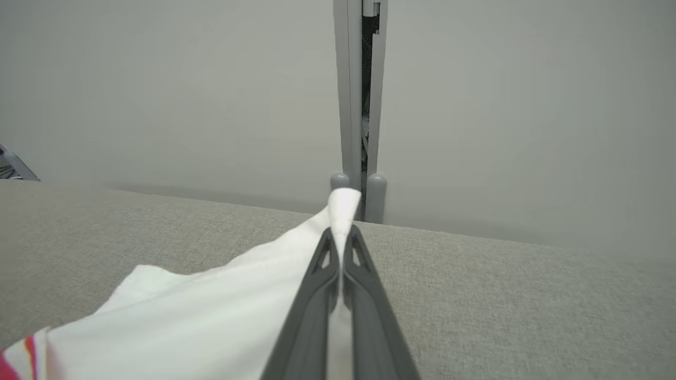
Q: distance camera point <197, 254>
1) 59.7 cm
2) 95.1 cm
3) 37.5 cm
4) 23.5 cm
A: 4) 23.5 cm
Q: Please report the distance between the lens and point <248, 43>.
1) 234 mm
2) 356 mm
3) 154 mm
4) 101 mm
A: 2) 356 mm
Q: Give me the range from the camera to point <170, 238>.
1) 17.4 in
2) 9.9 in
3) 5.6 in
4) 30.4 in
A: 2) 9.9 in
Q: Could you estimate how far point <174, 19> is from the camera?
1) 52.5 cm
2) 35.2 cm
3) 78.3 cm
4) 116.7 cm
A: 2) 35.2 cm
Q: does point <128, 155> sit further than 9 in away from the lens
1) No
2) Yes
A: 2) Yes
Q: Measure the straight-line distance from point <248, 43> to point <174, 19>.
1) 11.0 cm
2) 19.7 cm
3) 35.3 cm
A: 1) 11.0 cm
